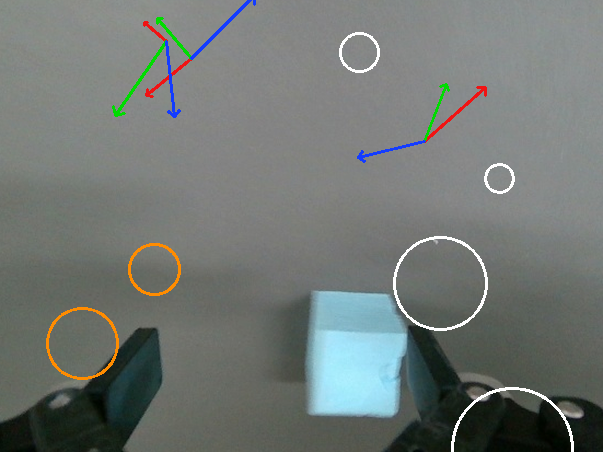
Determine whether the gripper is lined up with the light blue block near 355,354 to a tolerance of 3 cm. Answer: no
